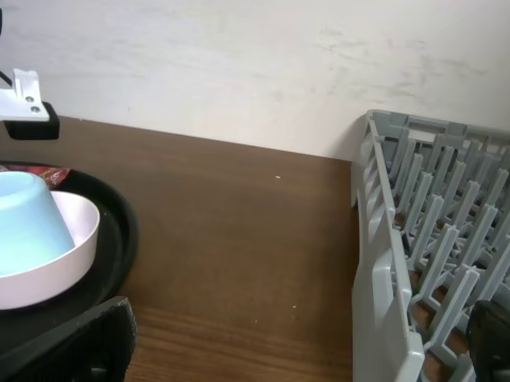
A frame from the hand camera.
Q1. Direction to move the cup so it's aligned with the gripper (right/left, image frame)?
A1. right

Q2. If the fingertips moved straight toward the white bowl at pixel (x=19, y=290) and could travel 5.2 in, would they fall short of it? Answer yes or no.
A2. yes

